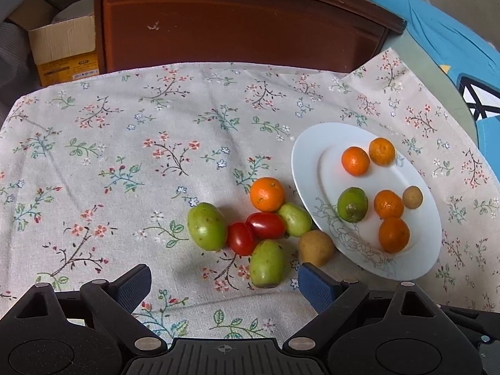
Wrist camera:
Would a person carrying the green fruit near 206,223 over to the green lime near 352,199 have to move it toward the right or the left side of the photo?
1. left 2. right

2

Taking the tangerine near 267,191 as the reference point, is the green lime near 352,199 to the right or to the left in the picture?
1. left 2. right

2

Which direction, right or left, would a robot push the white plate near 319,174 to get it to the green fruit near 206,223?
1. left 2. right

1

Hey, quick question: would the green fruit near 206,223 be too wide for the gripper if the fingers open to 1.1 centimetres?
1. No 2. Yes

2

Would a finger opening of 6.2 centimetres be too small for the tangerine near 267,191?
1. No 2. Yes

1

